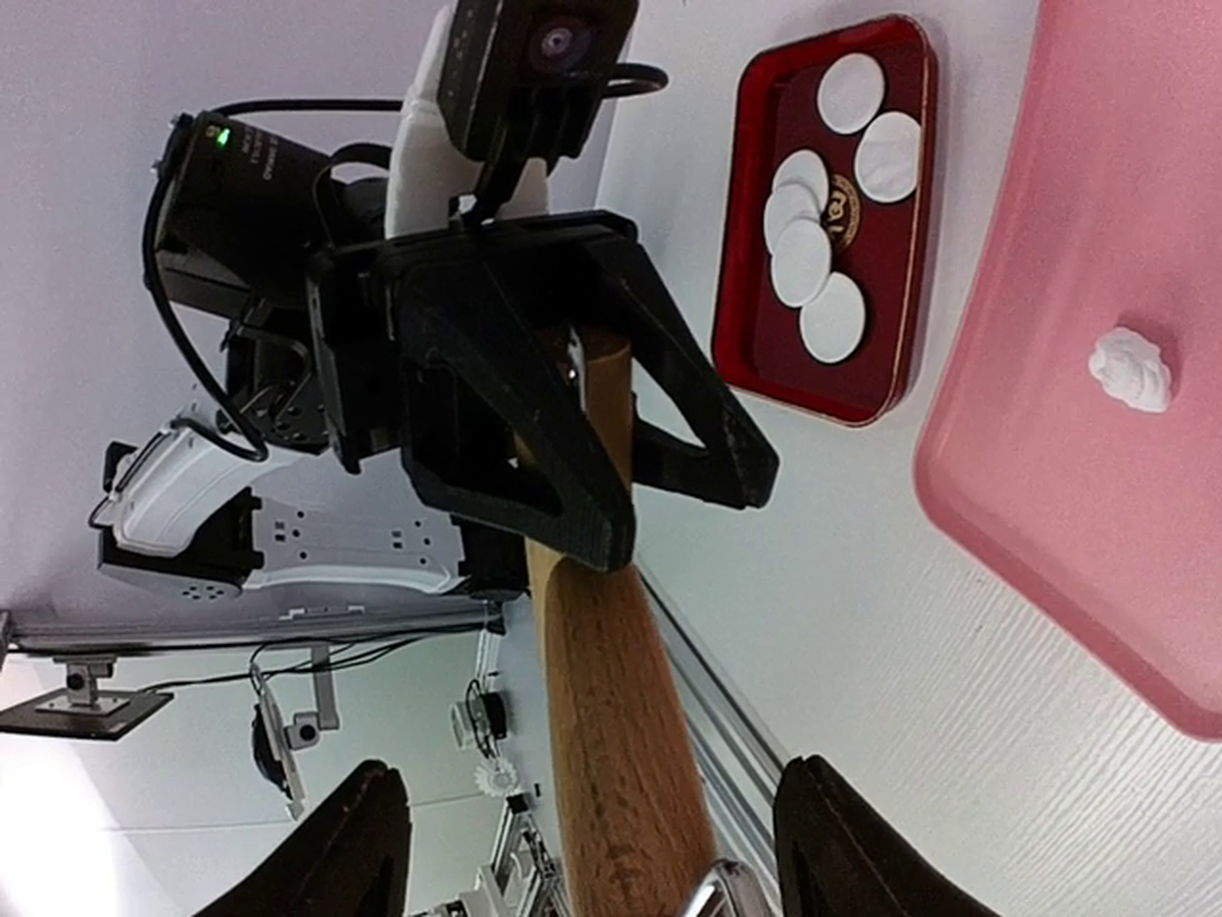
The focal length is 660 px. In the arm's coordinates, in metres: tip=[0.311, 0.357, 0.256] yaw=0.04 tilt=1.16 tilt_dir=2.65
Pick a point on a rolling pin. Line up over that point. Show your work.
Rolling pin: pixel (583, 635)
Going straight down, the gripper lands at: (1139, 582)
Offset right in the image: about -0.031 m
Offset up in the image: about 0.017 m (measured parallel to the ground, though from here the point appears below the landing spot)
Image right, in the arm's axes = (cos(yaw), sin(yaw)) = (cos(0.04), sin(0.04)) = (0.999, 0.040)
Image up, in the arm's axes = (-sin(yaw), cos(yaw)) = (-0.040, 0.999)
Move = offset right * image right + offset up * image up = -0.031 * (0.999, 0.040) + 0.017 * (-0.040, 0.999) = (-0.032, 0.016) m
New position = tip + move = (0.311, 0.357) + (-0.032, 0.016) = (0.279, 0.373) m
Length of the move = sqrt((-0.032)^2 + 0.016^2) = 0.036 m
Lined up already (within 0.02 m)? 0.036 >= 0.02, so no
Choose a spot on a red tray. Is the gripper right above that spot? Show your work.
Red tray: pixel (760, 358)
Going straight down, the gripper lands at: (1139, 582)
Offset right in the image: about -0.253 m
Offset up in the image: about 0.127 m
Image right, in the arm's axes = (cos(yaw), sin(yaw)) = (cos(0.04), sin(0.04)) = (0.999, 0.040)
Image up, in the arm's axes = (-sin(yaw), cos(yaw)) = (-0.040, 0.999)
Move = offset right * image right + offset up * image up = -0.253 * (0.999, 0.040) + 0.127 * (-0.040, 0.999) = (-0.258, 0.117) m
New position = tip + move = (0.311, 0.357) + (-0.258, 0.117) = (0.053, 0.474) m
Length of the move = sqrt((-0.258)^2 + 0.117^2) = 0.283 m
Lined up (within 0.02 m)? 0.283 >= 0.02, so no
